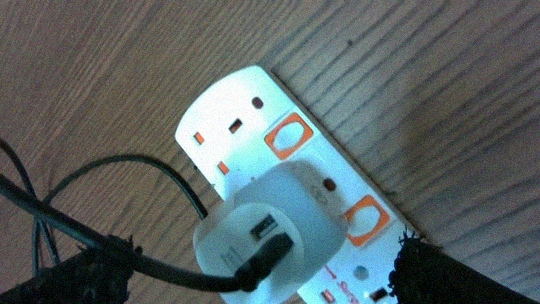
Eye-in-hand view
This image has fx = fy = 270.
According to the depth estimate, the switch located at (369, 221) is 129 mm from the camera.
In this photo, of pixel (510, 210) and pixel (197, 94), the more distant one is pixel (197, 94).
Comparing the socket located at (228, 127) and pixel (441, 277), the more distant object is the socket located at (228, 127).
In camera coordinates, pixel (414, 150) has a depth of 139 mm.
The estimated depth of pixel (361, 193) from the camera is 131 mm.
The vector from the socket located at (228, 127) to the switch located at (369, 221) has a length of 86 mm.
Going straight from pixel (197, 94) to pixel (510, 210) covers 184 mm.
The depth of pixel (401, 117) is 140 mm.
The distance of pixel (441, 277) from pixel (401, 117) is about 87 mm.
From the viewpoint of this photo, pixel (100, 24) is 207 mm away.
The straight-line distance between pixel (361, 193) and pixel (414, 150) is 37 mm.
